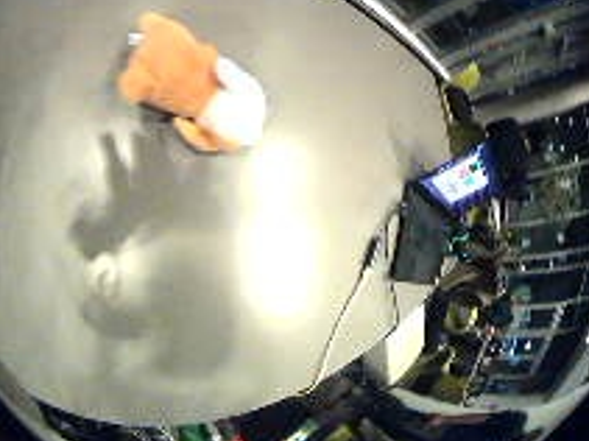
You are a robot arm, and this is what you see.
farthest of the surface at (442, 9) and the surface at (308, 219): the surface at (442, 9)
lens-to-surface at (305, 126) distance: 33.2 centimeters
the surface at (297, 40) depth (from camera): 30.4 centimeters
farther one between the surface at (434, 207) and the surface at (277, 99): the surface at (434, 207)
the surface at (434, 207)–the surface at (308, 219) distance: 50.8 centimeters
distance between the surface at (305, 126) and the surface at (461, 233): 78.9 centimeters
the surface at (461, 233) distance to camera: 71.9 centimeters
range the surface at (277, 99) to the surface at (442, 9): 271.5 centimeters
